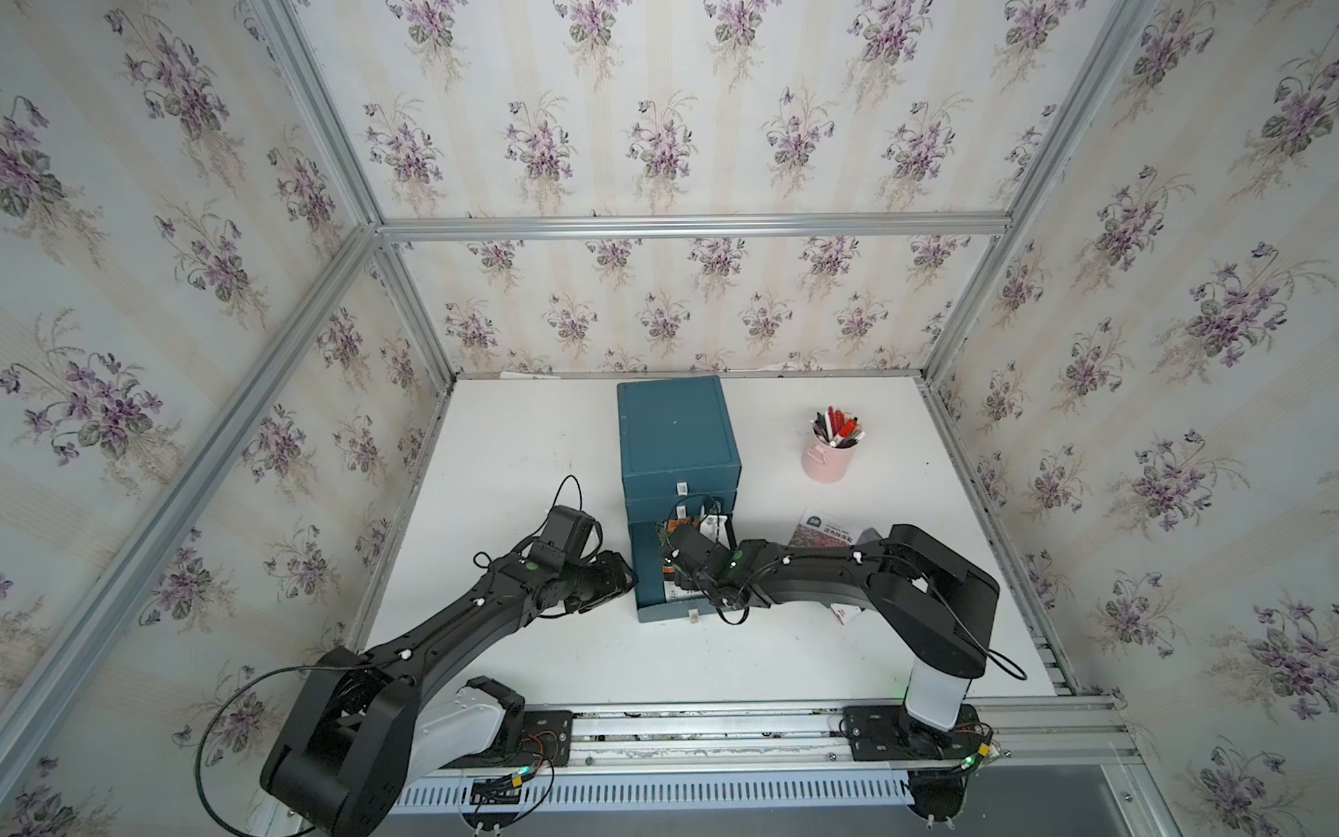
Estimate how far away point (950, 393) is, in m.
1.223
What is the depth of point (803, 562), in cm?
57.9
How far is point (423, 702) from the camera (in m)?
0.454
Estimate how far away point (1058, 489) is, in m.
0.896
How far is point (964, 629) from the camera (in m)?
0.466
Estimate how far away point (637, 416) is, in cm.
85.3
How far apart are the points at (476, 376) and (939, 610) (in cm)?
109.5
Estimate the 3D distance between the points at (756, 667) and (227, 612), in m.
0.740
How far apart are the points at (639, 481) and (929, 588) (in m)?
0.431
